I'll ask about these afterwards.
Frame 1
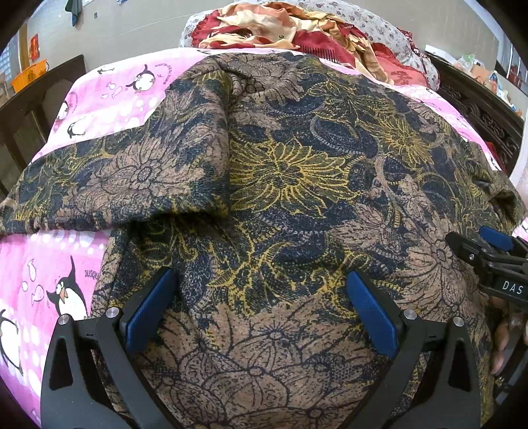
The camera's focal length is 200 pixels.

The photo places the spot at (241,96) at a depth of 19.4 centimetres.
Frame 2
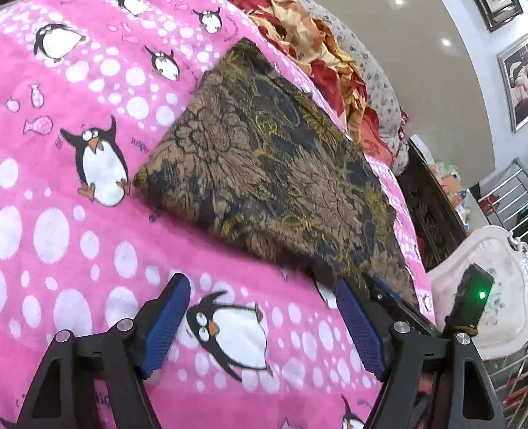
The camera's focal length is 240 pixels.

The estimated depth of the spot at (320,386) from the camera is 13.3 centimetres.
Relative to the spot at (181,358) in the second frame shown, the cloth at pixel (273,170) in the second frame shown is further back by 11.6 centimetres.
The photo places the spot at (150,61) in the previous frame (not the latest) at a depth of 20.2 centimetres.
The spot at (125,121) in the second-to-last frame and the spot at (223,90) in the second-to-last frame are 13.3 centimetres apart.
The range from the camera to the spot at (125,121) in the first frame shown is 18.5 centimetres.
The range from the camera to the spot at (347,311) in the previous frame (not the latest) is 9.3 centimetres.
